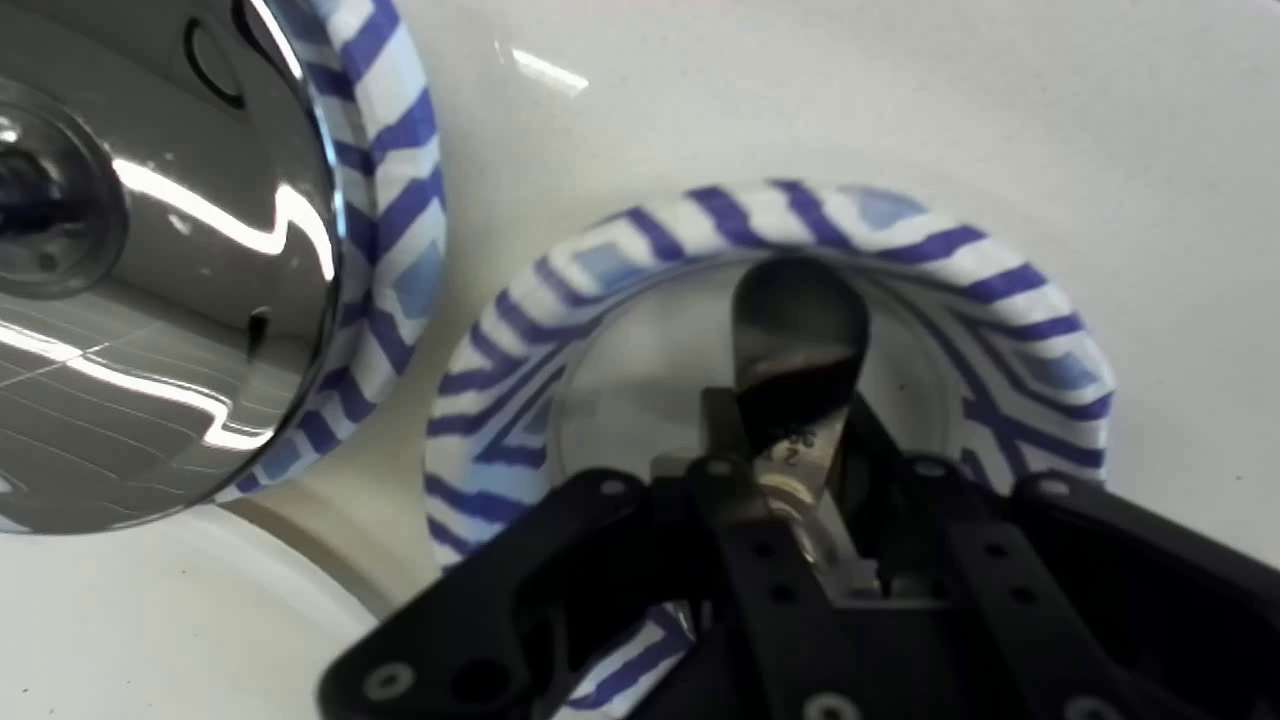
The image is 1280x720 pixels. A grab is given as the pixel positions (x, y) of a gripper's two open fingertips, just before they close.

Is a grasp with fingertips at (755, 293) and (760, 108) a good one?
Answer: Yes

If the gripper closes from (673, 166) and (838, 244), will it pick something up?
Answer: No

